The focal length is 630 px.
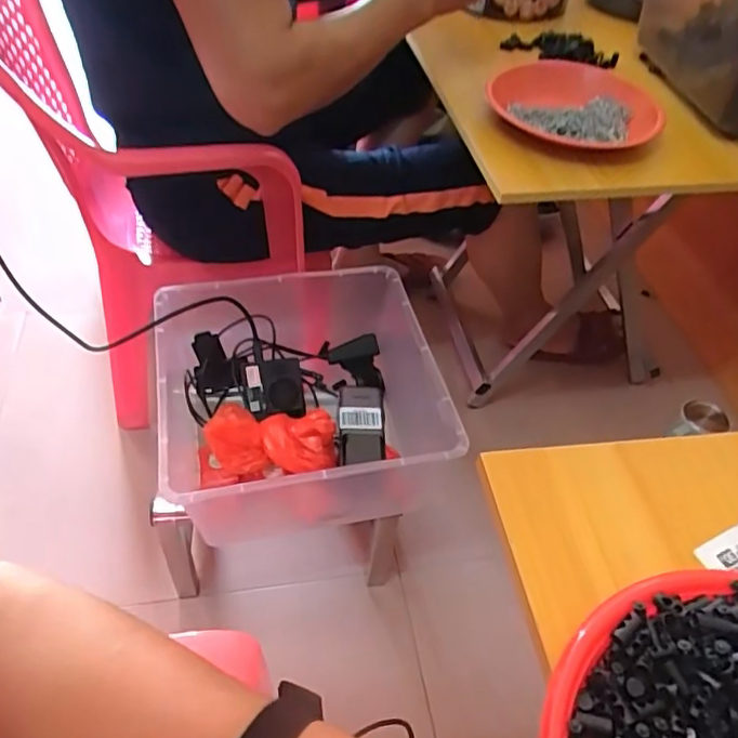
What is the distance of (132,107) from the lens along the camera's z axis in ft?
2.219

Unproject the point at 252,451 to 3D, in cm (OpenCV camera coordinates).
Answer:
(-13.1, 9.3, 70.8)

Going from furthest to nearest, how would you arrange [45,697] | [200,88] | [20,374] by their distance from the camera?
[20,374], [200,88], [45,697]

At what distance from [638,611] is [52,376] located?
107.8 centimetres

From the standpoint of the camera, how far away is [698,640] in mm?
338

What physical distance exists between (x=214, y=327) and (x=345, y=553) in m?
0.377

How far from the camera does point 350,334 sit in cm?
86.5

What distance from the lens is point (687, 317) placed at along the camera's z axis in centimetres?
138.7

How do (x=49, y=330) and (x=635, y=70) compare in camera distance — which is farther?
(x=49, y=330)

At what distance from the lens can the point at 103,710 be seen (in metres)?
0.271

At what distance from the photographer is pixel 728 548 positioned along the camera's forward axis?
1.352 ft

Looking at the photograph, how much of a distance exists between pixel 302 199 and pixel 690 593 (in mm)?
611

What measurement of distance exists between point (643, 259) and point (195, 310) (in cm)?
101.9

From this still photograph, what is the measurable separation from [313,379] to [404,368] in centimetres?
12.6

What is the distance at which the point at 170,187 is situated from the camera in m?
0.701

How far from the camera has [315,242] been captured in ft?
2.868

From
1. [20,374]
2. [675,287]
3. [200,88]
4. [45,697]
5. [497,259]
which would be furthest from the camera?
[675,287]

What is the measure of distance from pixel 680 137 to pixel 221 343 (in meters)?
0.577

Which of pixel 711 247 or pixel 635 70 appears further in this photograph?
pixel 711 247

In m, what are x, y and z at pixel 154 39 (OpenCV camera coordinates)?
(-0.180, -0.276, 0.529)

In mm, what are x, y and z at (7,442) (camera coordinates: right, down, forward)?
(-670, 135, 1167)

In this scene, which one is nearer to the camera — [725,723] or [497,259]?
[725,723]

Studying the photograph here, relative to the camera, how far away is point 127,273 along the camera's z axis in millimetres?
883
